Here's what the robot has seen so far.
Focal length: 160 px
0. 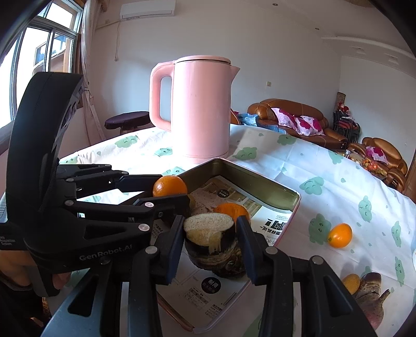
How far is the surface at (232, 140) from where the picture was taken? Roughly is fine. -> 42 cm
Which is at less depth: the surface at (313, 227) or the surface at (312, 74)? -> the surface at (313, 227)
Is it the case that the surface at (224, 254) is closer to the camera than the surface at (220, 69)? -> yes
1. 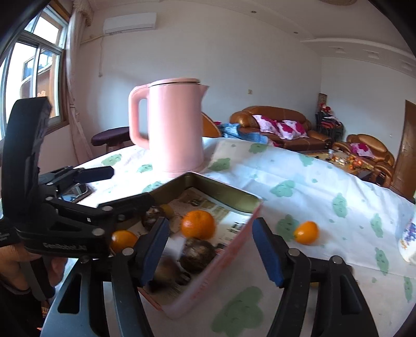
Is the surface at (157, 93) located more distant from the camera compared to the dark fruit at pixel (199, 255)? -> yes
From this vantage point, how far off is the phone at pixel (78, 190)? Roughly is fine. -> 28 cm
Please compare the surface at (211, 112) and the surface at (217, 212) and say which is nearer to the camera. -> the surface at (217, 212)
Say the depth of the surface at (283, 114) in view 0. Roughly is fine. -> 212 cm
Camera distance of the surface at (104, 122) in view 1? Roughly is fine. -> 190 cm
